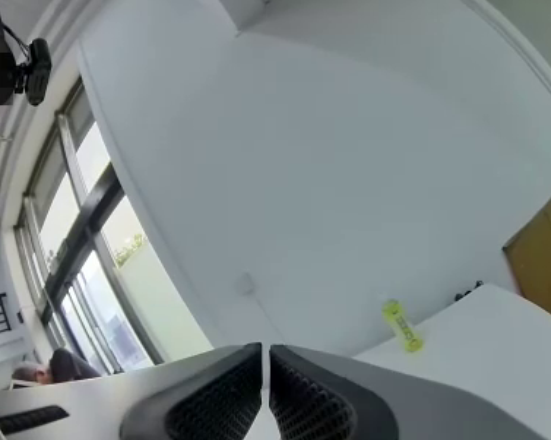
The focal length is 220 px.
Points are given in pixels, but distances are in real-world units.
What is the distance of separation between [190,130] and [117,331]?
6.119 feet

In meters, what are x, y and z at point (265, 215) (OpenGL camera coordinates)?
(-0.044, 0.019, -0.960)

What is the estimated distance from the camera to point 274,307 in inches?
37.38

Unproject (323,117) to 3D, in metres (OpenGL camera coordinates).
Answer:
(0.206, 0.436, -0.891)

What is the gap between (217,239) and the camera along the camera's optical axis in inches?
40.24

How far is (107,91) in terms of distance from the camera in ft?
4.202

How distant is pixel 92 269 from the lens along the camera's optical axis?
169.9 centimetres

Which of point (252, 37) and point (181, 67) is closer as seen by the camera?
point (252, 37)

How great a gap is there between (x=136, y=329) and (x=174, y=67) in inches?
74.53

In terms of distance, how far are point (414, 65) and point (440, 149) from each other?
40.1 centimetres

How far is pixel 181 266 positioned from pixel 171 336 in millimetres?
805

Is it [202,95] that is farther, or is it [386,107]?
[202,95]

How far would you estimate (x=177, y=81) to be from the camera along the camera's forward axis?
43.05 inches

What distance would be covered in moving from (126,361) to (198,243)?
5.469ft

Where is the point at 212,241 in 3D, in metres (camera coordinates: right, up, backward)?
(-0.301, -0.104, -1.029)

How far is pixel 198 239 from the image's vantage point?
1.051 metres

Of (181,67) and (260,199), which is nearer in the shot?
(260,199)

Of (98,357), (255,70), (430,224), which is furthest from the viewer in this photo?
(98,357)

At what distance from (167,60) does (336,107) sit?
1.080 meters

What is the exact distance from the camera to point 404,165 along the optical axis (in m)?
0.808

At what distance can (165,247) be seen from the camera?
1082 millimetres

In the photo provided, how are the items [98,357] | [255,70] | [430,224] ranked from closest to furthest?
[430,224], [255,70], [98,357]

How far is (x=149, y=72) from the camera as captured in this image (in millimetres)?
1159
